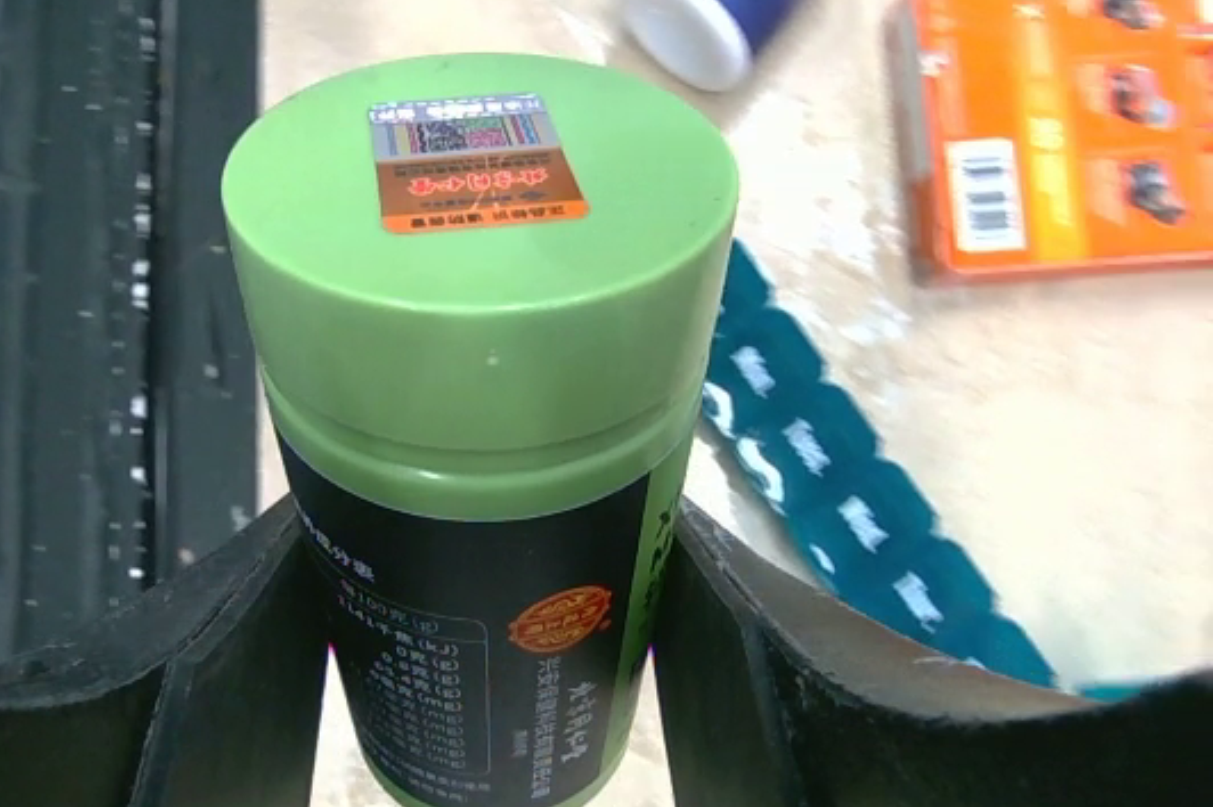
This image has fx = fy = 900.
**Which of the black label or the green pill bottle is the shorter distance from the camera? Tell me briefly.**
The green pill bottle is nearer.

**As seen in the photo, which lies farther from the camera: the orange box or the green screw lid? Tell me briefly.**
The orange box sits farther back.

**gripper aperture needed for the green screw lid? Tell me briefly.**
Close to 4.2 centimeters.

